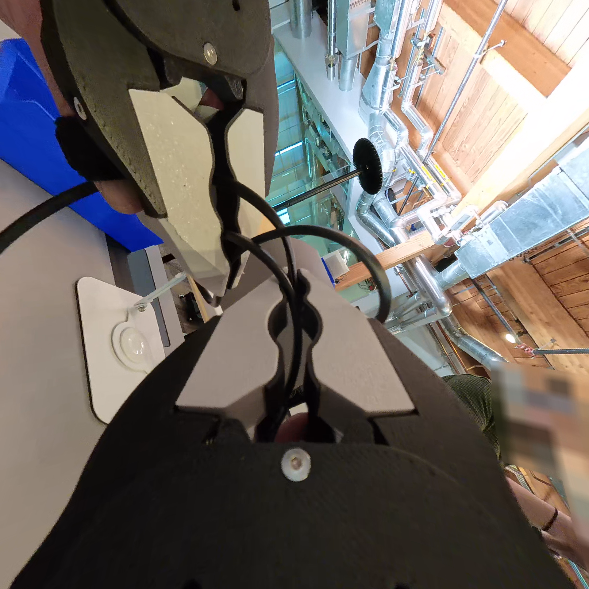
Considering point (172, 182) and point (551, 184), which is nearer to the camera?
point (172, 182)

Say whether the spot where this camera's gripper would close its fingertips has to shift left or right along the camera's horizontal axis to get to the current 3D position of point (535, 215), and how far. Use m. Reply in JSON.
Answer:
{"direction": "right", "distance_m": 1.536}

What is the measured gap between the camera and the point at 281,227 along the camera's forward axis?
4.61 inches

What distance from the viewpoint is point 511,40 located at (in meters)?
1.901

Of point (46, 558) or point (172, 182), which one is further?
point (172, 182)

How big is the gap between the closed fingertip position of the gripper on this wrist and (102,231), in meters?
0.501

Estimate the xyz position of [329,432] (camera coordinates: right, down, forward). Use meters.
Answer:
(0.014, 0.055, 0.098)

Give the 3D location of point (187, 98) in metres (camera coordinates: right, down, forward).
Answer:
(-0.046, -0.085, 0.106)

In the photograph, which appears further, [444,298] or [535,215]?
[444,298]

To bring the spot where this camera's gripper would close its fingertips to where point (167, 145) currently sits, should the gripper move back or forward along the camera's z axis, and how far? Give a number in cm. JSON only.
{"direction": "back", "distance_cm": 6.1}

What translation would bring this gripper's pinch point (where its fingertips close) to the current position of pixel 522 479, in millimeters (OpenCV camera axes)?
(3237, 2644, 3351)

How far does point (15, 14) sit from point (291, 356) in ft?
1.321

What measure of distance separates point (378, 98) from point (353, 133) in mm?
486

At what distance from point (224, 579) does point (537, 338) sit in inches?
139.50

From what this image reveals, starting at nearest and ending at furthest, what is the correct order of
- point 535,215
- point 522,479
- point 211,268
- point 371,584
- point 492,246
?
point 371,584 → point 211,268 → point 535,215 → point 492,246 → point 522,479

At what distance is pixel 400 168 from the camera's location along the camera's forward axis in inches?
142.12

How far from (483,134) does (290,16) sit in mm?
3674

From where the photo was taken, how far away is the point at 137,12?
0.073 meters

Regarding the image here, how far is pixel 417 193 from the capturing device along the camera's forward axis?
12.329 feet

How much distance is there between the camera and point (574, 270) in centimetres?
229.8

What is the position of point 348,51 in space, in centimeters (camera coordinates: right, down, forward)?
(65.0, -294.3, 299.9)

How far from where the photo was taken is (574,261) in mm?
2261

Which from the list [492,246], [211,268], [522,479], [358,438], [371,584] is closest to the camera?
[371,584]

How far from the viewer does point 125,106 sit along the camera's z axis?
79 mm

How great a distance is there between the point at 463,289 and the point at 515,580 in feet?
13.938

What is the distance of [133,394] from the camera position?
0.220 ft
